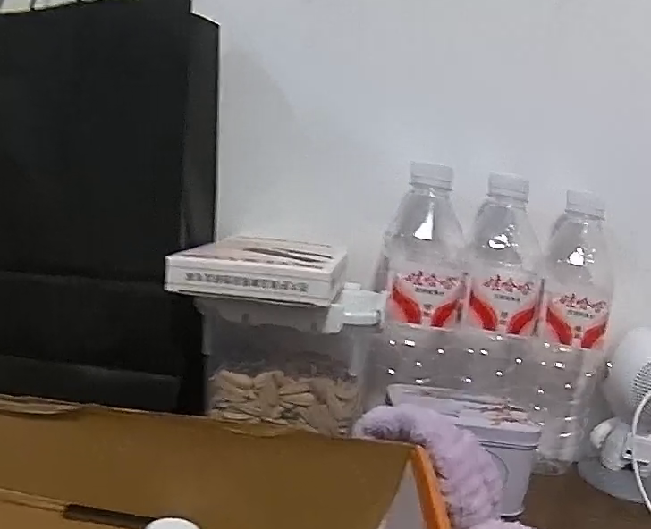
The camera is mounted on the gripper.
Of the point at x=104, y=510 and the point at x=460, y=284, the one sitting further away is the point at x=460, y=284.
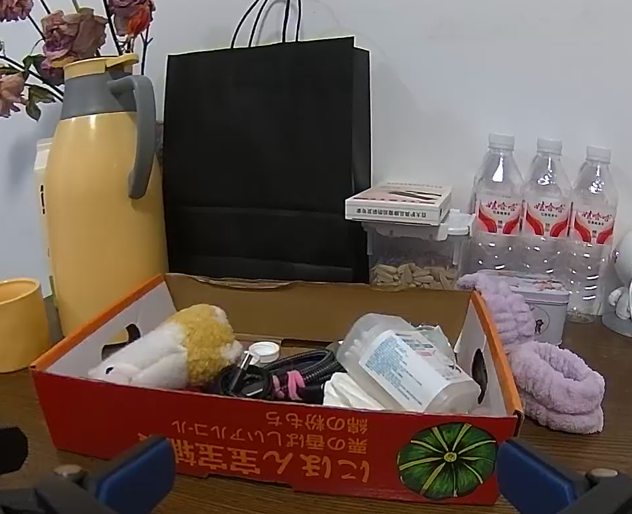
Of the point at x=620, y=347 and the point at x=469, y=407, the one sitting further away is the point at x=620, y=347.
